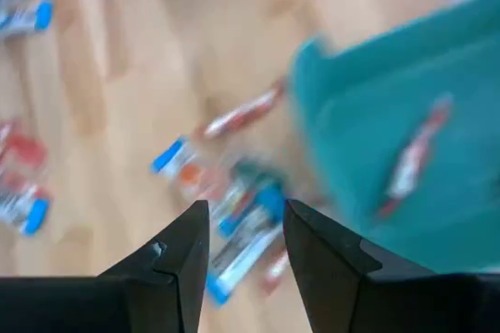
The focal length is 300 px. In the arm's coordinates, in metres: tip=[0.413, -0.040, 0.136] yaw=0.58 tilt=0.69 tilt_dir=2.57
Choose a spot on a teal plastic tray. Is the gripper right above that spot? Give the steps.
Teal plastic tray: at (368, 91)
Spot straight below the gripper: (295, 230)
Gap right in the image ≈ 0.062 m
Gap up in the image ≈ 0.104 m
Image right, in the arm's axes = (cos(yaw), sin(yaw)) = (cos(0.58), sin(0.58)) = (0.836, 0.548)
Image up, in the arm's axes = (-sin(yaw), cos(yaw)) = (-0.548, 0.836)
Move = gap right × image right + gap up × image up = 0.062 × (0.836, 0.548) + 0.104 × (-0.548, 0.836) = (-0.005, 0.121) m
Target = tip + move = (0.413, -0.040) + (-0.005, 0.121) = (0.408, 0.081) m
Length of the move = √((-0.005)² + 0.121²) = 0.121 m
Lined up (within 0.02 m)? 0.121 ≥ 0.02, so no
